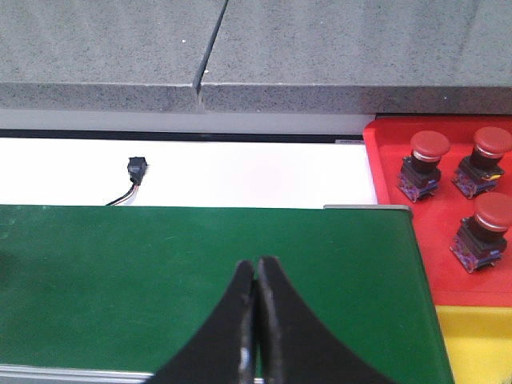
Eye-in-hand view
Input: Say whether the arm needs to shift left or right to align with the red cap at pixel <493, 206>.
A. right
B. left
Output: A
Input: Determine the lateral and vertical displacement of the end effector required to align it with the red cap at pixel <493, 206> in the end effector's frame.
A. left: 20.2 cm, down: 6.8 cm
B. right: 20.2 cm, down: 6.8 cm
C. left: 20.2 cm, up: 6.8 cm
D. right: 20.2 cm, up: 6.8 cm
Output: B
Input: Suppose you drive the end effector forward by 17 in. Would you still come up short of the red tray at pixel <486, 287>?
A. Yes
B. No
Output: B
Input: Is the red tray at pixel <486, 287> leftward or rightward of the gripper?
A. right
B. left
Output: A
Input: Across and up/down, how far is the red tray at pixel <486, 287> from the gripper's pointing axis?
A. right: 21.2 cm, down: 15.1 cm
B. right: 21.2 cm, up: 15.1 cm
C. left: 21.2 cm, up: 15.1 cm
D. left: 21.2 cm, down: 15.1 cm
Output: A
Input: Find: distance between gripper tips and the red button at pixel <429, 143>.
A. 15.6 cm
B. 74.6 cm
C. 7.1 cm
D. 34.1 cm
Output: D
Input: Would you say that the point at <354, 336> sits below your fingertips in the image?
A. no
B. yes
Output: B
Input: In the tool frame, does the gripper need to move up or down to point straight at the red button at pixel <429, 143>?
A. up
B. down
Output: B
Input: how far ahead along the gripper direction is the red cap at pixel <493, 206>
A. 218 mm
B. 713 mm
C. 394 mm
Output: A
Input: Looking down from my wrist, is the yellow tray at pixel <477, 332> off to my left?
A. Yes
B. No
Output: B
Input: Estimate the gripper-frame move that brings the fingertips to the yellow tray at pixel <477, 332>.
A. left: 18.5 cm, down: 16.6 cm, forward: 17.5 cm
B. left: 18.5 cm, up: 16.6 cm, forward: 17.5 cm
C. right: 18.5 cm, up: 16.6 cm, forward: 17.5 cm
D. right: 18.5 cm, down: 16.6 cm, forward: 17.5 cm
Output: D
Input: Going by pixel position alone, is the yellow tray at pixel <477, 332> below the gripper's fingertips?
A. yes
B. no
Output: A
